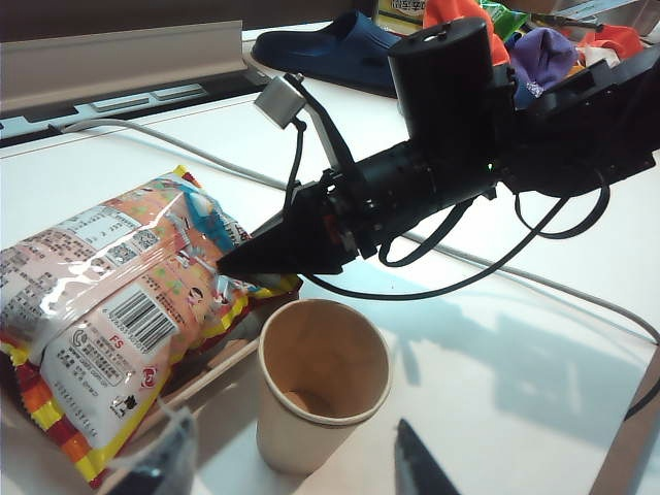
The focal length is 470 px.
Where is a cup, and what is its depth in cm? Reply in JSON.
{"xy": [324, 360], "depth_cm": 30.6}
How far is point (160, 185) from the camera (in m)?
0.330
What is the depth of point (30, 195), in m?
0.419
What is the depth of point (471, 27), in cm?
26.7
